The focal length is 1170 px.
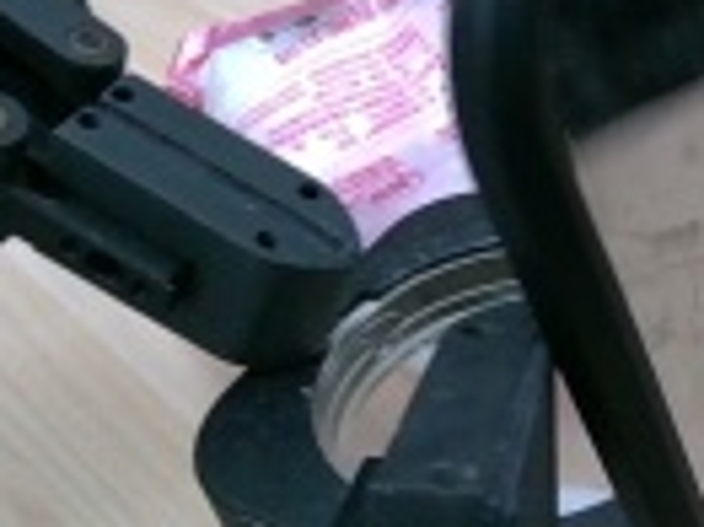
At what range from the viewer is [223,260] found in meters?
0.16

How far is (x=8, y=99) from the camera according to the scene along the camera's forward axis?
0.529 ft

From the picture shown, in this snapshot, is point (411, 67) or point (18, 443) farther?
point (411, 67)

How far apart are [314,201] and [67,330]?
18.7cm

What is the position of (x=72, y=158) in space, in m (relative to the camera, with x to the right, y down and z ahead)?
(-0.033, -0.013, 0.160)

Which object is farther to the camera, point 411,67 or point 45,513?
point 411,67

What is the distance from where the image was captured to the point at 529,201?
0.255 ft

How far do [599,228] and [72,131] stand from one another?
96mm

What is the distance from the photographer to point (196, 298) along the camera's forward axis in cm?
16.3

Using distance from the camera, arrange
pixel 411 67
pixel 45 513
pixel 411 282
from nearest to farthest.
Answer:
pixel 411 282
pixel 45 513
pixel 411 67

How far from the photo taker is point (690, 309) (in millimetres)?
98

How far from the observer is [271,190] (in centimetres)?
16.4

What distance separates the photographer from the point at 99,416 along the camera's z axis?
30.6 cm

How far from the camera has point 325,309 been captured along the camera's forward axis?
163mm

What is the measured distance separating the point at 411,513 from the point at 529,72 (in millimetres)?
28

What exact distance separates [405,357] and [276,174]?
37 mm

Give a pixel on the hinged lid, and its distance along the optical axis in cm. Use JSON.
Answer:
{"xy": [701, 120], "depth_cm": 10.4}

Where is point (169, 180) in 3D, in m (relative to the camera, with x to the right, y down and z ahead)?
(-0.022, -0.010, 0.161)
